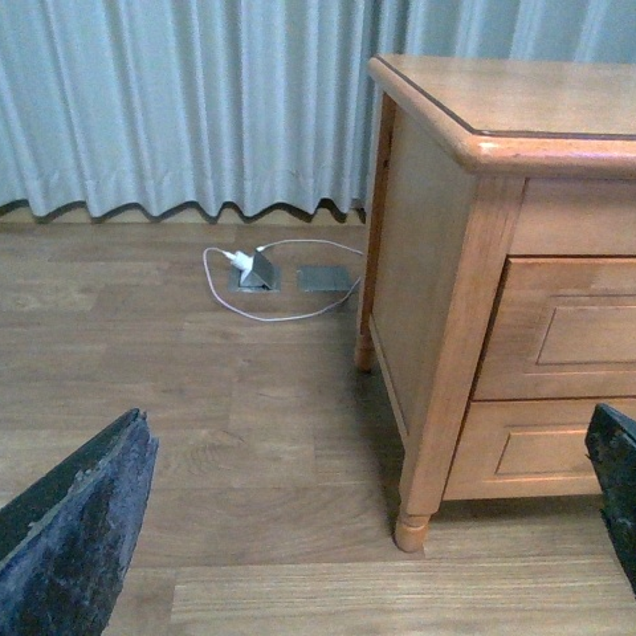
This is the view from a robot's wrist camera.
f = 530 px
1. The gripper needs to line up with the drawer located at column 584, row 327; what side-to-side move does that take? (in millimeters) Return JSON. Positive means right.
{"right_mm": 230}
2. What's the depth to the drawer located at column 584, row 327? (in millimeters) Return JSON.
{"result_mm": 461}
